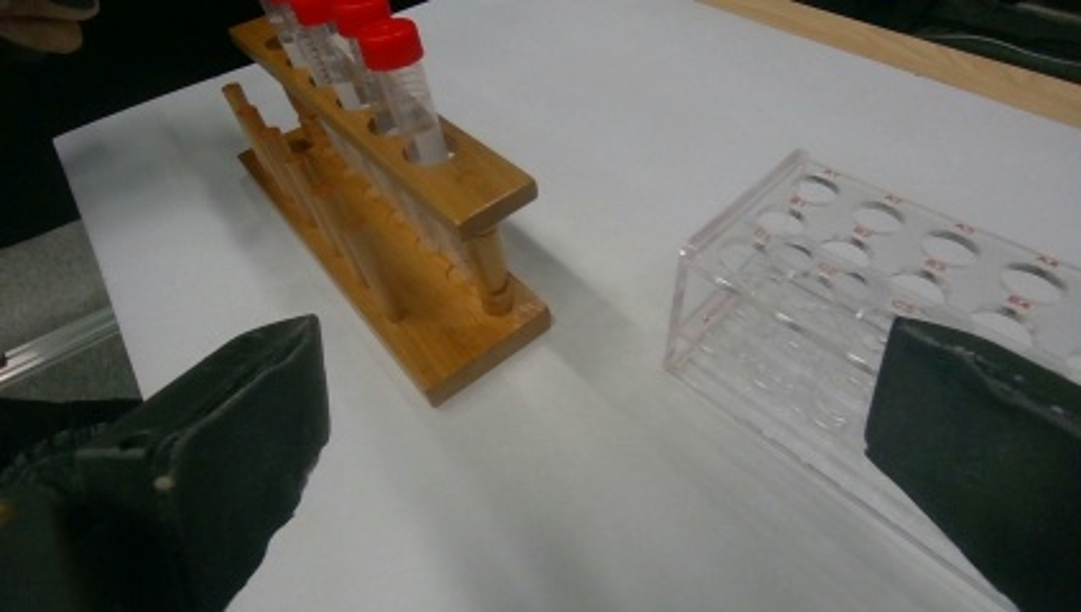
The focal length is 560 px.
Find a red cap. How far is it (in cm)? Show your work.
Position in the image: (388, 39)
Opposite edges: (363, 52), (420, 36)
Span in the image = sqrt((420 - 363)**2 + (52 - 36)**2) = 59 px
True span ~ 2.0 cm
Distance = focal length * true span / span in the image = 560 * 2.0 / 59 = 19.0 cm
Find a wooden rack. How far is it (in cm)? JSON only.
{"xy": [376, 212], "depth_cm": 30.8}
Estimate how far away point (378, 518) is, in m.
0.212
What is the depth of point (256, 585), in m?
0.199
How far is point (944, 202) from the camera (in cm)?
29.9
